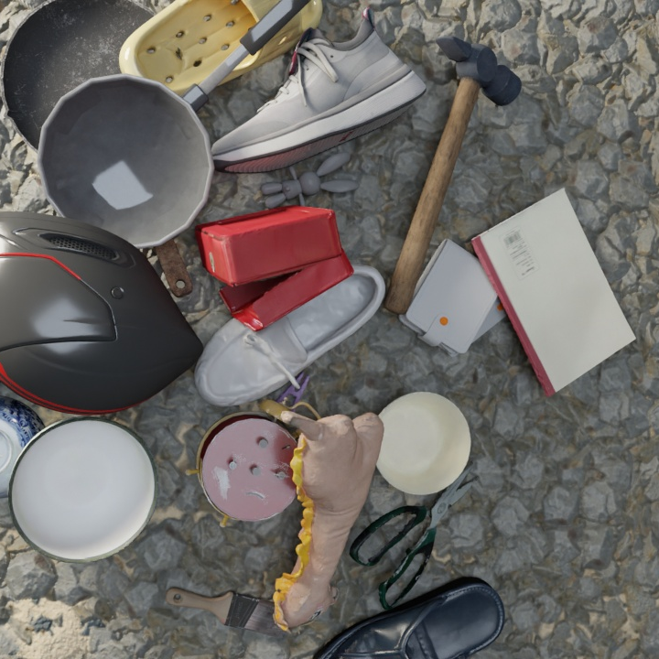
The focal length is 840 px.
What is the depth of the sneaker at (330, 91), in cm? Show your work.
Edge pixels: (213, 165), (421, 78)
Physical span across the line of sight ~ 25.1 cm
Apparent span = sqrt((421 - 213)**2 + (165 - 78)**2) = 225 px
Depth = focal length * physical span / apparent span = 840 * 25.1 / 225 = 93.7 cm
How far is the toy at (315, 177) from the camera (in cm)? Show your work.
Edge pixels: (265, 206), (356, 182)
Physical span across the line of sight ~ 10.9 cm
Apparent span = sqrt((356 - 265)**2 + (206 - 182)**2) = 94 px
Depth = focal length * physical span / apparent span = 840 * 10.9 / 94 = 97.4 cm
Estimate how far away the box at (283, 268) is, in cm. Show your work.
Edge pixels: (204, 268), (337, 222)
Physical span across the line of sight ~ 14.8 cm
Apparent span = sqrt((337 - 204)**2 + (268 - 222)**2) = 141 px
Depth = focal length * physical span / apparent span = 840 * 14.8 / 141 = 88.2 cm
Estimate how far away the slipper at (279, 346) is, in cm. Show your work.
Edge pixels: (195, 383), (385, 288)
Physical span across the line of sight ~ 24.0 cm
Apparent span = sqrt((385 - 195)**2 + (383 - 288)**2) = 212 px
Depth = focal length * physical span / apparent span = 840 * 24.0 / 212 = 95.1 cm
